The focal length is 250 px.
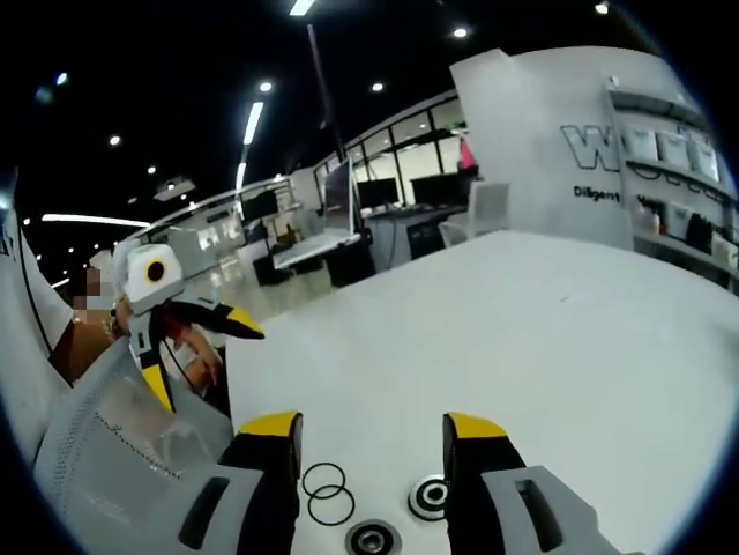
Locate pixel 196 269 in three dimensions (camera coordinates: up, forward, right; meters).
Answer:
(0.576, 4.448, -3.954)

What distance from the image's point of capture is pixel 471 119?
1.864 m

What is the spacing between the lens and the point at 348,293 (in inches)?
24.59

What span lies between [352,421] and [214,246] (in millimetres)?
5708

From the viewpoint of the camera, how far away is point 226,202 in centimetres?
454.2

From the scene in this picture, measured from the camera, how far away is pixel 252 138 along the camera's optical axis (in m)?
2.807

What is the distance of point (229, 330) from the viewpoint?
0.236m

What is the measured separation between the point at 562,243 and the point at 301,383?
3.173 ft

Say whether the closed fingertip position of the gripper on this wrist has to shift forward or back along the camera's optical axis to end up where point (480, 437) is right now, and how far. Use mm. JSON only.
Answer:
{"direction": "back", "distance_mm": 55}

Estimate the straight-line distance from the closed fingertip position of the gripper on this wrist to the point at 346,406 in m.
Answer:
0.170

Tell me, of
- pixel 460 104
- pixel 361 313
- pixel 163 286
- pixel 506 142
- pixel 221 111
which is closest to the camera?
pixel 163 286

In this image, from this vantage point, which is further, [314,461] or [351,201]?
[351,201]

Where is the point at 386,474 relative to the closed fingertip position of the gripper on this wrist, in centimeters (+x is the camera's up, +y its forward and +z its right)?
(-10.4, 5.7, 0.9)

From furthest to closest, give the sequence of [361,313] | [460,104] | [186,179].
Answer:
[186,179] → [460,104] → [361,313]

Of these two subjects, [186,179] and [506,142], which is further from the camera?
[186,179]

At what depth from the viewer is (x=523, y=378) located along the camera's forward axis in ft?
0.814

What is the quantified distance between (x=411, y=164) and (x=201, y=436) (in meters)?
4.296

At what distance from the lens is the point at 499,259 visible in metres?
0.650

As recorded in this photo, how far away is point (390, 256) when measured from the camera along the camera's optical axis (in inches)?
90.67

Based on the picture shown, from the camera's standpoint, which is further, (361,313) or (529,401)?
(361,313)

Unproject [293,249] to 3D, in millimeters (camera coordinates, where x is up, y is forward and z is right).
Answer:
(169, 848, -287)

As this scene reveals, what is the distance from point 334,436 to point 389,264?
2.178 metres

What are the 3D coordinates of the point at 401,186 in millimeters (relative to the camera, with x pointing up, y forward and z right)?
(1958, 4070, 517)

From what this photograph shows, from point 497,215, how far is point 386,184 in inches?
63.27

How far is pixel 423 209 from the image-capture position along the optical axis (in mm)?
2336

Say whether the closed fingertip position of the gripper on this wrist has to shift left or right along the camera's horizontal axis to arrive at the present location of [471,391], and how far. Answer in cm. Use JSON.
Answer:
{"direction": "right", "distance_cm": 11.3}

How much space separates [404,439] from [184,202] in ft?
20.363
